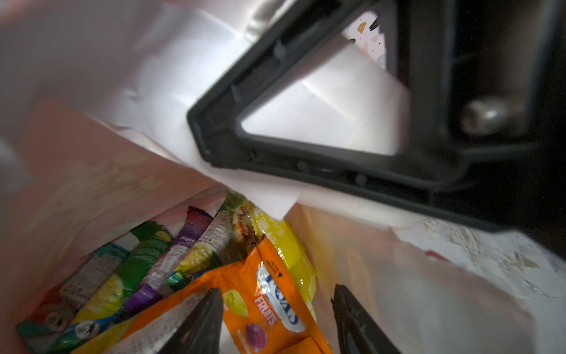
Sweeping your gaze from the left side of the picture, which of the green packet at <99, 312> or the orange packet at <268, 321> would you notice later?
the orange packet
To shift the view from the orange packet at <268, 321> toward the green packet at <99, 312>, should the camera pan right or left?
left
